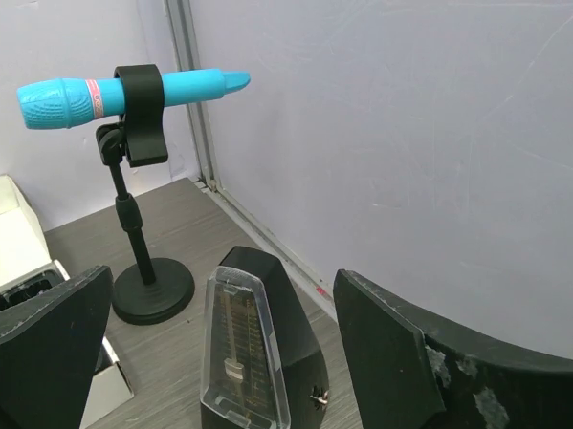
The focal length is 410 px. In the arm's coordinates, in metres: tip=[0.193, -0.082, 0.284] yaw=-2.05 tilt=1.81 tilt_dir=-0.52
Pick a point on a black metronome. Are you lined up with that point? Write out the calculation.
Black metronome: pixel (258, 367)
Spot straight below the gripper: below the image
Error right in the image ≈ 0.002 m
Error up in the image ≈ 0.064 m
Image right, in the arm's axes = (cos(yaw), sin(yaw)) = (cos(-2.05), sin(-2.05)) = (-0.461, -0.887)
Image up, in the arm's axes = (-sin(yaw), cos(yaw)) = (0.887, -0.461)
Move = error right * image right + error up * image up = 0.002 * (-0.461, -0.887) + 0.064 * (0.887, -0.461) = (0.056, -0.031) m
Goal = tip + move = (0.193, -0.082) + (0.056, -0.031) = (0.249, -0.113) m
Length of the move = sqrt(0.056^2 + (-0.031)^2) = 0.064 m
Lined up (within 0.02 m)? 0.064 >= 0.02, so no
